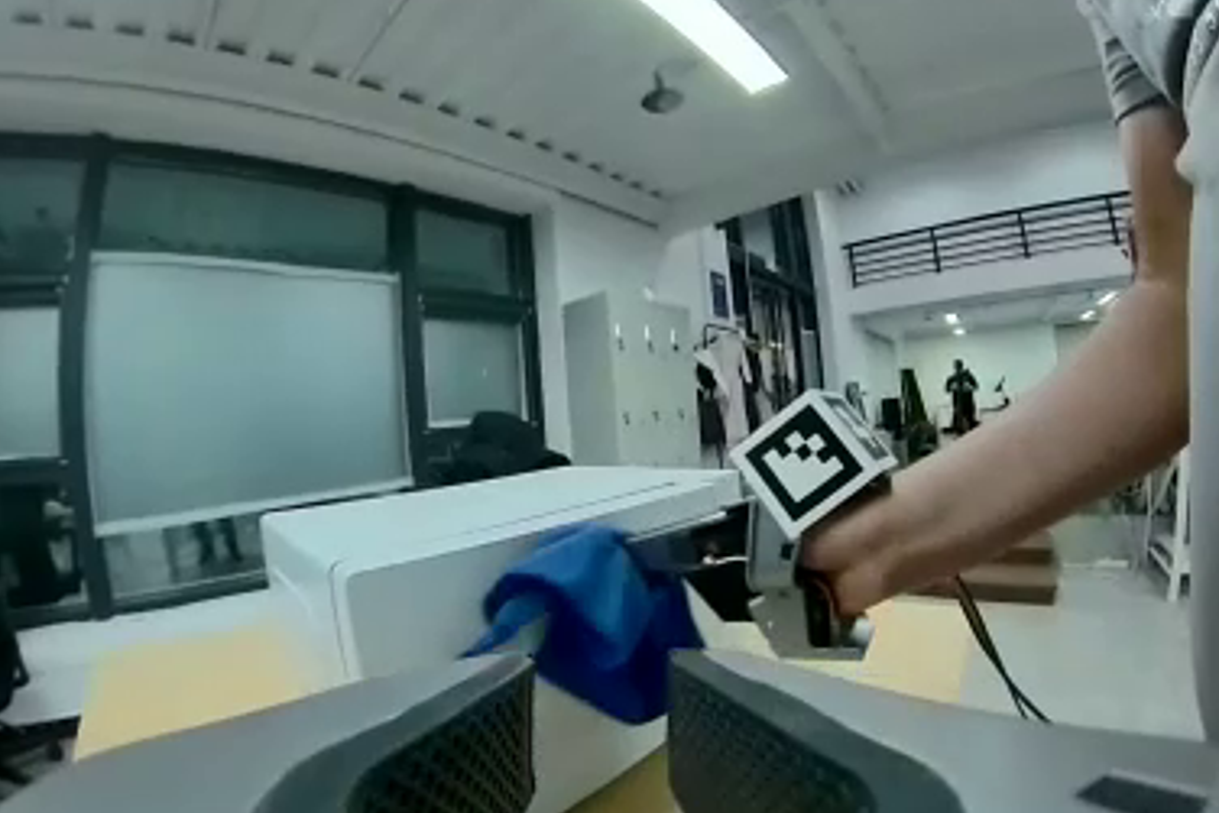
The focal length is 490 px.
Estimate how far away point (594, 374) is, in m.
3.075
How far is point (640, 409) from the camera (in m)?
3.114
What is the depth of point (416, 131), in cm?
246.0
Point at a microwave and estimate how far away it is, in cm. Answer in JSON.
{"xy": [410, 561], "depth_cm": 28.1}
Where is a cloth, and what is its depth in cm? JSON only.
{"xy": [591, 613], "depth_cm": 29.2}
